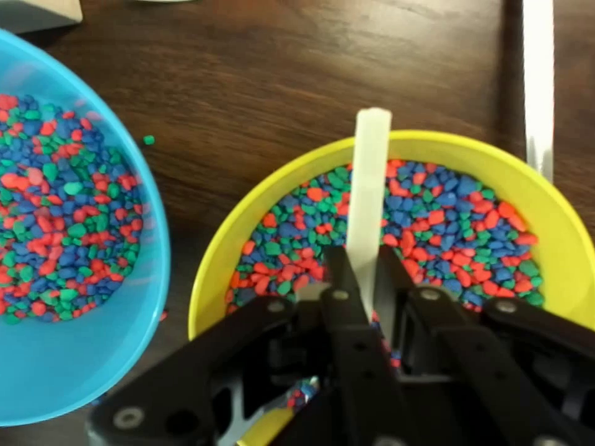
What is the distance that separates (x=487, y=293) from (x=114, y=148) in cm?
19.8

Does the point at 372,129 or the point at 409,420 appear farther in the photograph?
the point at 372,129

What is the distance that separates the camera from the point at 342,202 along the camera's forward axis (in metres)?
0.211

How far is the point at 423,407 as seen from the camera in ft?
0.291

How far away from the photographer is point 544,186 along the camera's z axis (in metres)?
0.183

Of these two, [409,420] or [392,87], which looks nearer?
[409,420]

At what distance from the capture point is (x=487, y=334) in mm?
103

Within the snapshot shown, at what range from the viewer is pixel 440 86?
0.761 ft

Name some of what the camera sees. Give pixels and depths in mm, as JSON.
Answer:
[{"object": "spoon", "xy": [369, 173], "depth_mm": 155}]

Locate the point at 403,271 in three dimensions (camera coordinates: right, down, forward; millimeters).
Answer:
(33, 15, 145)

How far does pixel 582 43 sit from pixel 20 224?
11.50 inches

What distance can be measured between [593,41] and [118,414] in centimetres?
26.1

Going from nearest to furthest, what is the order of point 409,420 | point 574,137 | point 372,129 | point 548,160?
point 409,420
point 372,129
point 548,160
point 574,137

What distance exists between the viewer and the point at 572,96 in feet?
0.775

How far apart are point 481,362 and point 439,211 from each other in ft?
0.419

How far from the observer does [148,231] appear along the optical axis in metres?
0.233

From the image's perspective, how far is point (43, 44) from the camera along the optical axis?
0.217m

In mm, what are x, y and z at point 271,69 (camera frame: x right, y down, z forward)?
(-13, -76, 226)
